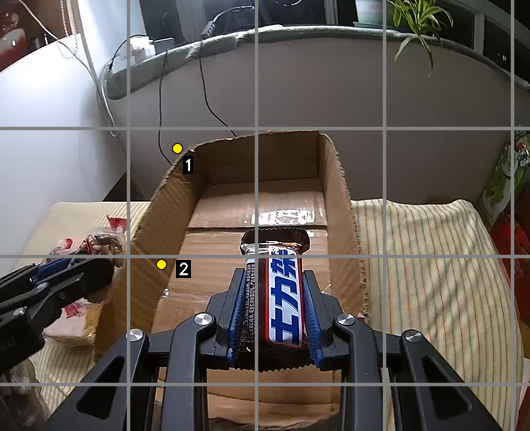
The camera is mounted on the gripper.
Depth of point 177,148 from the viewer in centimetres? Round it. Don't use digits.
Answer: sixty centimetres
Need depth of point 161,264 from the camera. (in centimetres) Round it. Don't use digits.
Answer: twenty centimetres
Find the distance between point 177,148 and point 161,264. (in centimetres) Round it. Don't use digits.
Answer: forty-eight centimetres
